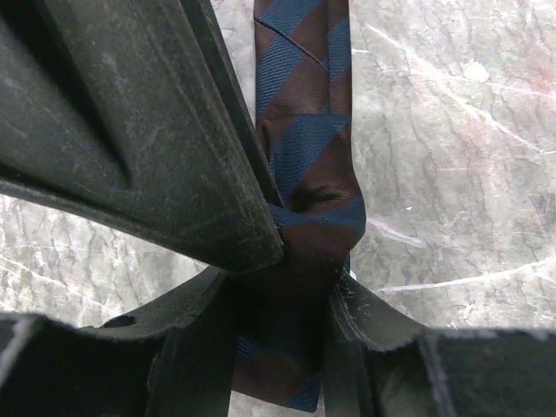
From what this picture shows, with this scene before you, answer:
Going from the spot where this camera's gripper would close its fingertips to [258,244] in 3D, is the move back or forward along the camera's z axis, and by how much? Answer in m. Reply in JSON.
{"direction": "back", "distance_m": 0.062}

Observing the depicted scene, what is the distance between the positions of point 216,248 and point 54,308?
0.454 feet

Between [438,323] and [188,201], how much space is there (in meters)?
0.113

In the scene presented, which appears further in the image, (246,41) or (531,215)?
(246,41)

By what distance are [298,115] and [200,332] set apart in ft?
0.345

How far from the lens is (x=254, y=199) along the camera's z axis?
81mm

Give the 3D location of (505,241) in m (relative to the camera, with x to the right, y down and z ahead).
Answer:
(0.090, 0.013, 0.143)

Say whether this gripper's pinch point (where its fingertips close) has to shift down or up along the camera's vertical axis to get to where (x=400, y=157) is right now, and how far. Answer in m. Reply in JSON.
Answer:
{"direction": "up", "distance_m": 0.040}

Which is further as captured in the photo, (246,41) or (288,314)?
(246,41)

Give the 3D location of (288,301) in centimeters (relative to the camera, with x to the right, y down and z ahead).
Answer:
(0.3, 2.8, 11.4)

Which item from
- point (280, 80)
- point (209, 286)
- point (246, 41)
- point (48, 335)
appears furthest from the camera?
point (246, 41)

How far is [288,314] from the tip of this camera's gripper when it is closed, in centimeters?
3.4

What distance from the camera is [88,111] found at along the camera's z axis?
0.068 metres

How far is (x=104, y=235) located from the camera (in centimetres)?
18.4

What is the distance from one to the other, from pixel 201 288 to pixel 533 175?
0.137 m

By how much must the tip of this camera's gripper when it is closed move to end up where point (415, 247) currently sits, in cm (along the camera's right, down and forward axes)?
(5.5, -0.3, 0.1)

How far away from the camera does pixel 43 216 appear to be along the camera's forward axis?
0.639ft

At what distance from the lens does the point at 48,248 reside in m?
0.190

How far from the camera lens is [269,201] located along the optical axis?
0.379ft

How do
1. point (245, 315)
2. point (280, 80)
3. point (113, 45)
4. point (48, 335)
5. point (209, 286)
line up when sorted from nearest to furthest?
point (48, 335)
point (113, 45)
point (209, 286)
point (245, 315)
point (280, 80)

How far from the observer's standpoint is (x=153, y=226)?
80 millimetres

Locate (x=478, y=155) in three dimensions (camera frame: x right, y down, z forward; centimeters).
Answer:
(8.4, -2.2, 15.3)

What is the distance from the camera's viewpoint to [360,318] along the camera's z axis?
0.078 m

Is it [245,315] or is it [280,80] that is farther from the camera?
[280,80]

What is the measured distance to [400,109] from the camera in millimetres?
166

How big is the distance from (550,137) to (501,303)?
7.1cm

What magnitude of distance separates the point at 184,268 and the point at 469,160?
132 mm
